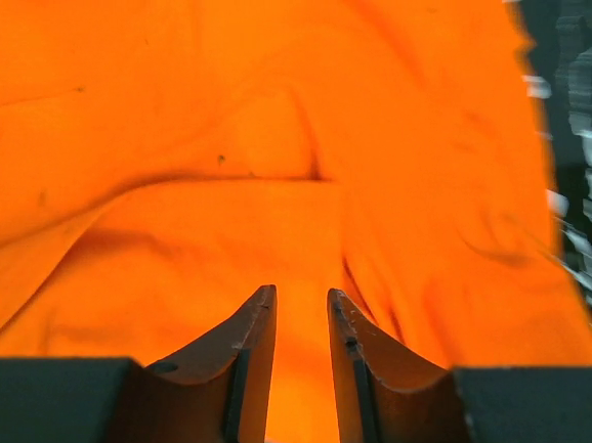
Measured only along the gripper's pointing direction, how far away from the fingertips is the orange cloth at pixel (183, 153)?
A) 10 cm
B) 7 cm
A) 10 cm
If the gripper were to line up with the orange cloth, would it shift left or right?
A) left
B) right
A) left
